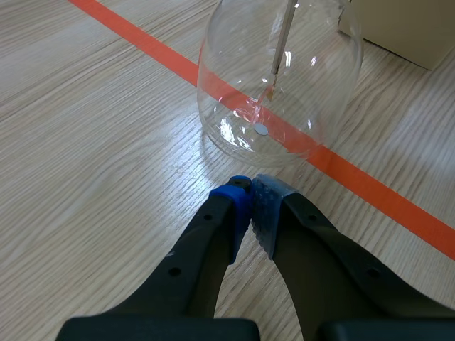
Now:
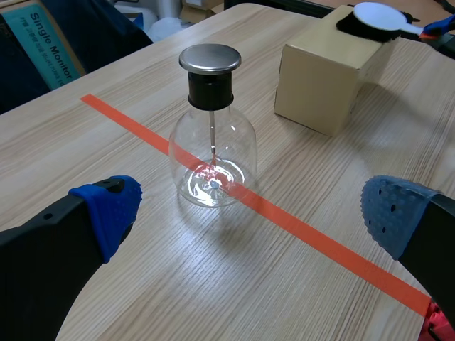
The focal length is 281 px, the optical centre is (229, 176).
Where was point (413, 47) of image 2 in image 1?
out of view
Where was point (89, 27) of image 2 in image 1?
out of view
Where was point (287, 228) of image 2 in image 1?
[382, 207]
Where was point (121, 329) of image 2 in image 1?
out of view
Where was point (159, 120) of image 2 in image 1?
[169, 25]
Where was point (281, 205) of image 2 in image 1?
[369, 169]
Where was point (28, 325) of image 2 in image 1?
on the gripper
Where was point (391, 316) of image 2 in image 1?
out of view
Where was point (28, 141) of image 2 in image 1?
out of view
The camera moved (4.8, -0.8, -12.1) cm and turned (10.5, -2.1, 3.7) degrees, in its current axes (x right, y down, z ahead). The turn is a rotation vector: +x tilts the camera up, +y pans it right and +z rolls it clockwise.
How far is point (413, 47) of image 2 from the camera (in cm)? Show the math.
In image 1: out of view, so can't triangulate
Depth ≈ 55.2 cm
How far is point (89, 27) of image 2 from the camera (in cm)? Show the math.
In image 1: out of view, so can't triangulate
Depth ≈ 53.3 cm
